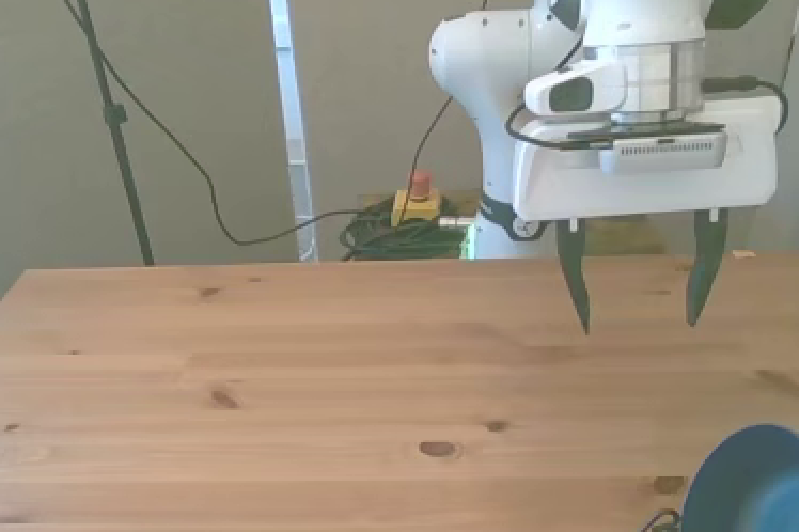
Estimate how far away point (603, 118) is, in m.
0.616
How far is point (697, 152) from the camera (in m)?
0.625
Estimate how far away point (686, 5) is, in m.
0.572
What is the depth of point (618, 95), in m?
0.589
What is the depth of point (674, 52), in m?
0.575
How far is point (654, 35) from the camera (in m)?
0.571
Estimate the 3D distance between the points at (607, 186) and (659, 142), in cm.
4.9
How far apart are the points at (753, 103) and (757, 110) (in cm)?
1.0
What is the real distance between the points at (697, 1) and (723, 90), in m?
0.073
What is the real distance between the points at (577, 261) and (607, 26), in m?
0.176
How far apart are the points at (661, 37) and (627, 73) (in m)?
0.031
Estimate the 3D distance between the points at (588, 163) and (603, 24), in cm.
9.9
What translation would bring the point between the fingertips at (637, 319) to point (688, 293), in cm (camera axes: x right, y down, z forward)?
3.8, -2.1, -1.2
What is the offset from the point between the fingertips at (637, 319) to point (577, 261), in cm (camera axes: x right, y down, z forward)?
-5.5, -4.5, -2.7
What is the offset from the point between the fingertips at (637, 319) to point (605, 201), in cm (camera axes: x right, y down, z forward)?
-3.9, -8.9, -5.2
